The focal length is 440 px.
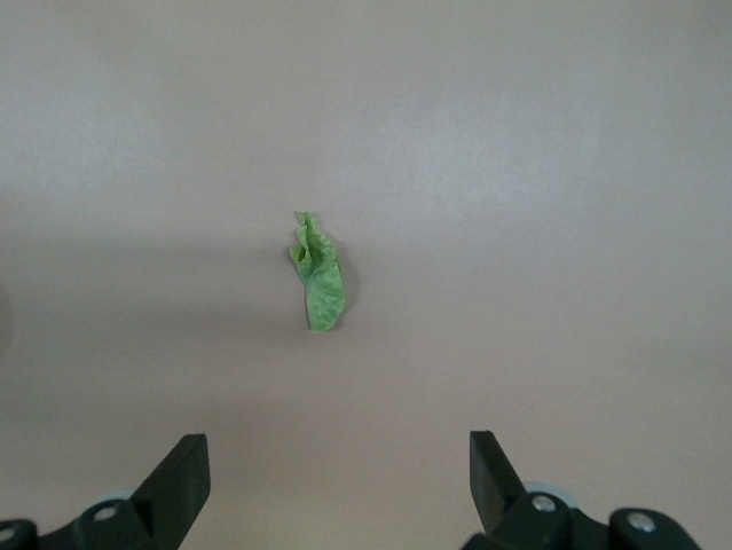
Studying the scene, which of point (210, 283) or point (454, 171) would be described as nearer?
point (454, 171)

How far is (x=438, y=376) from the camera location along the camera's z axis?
0.577 meters

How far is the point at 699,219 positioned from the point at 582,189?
0.487 feet

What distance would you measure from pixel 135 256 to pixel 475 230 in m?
0.431

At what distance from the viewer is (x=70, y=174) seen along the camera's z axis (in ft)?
1.810

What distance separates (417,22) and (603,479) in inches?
24.87

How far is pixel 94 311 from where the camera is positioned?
0.580 m

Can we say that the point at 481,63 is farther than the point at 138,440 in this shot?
No

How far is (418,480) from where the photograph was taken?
0.602 m

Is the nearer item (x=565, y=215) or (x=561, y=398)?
(x=565, y=215)

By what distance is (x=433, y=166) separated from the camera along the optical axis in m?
0.533

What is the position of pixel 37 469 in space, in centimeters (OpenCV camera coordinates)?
(-46.2, 27.3, 62.0)

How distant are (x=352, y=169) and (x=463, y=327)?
24.2 cm

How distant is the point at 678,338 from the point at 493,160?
0.330 meters

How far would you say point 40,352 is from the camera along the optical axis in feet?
1.944

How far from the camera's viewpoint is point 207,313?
1.885 feet

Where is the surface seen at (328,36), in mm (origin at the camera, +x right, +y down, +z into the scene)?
(-44, -278, 514)

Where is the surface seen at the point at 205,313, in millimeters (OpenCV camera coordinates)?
(-208, 50, 575)

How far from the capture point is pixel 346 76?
52.0 centimetres

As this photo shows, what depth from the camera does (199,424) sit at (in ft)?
1.968

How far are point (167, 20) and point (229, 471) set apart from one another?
0.580 m
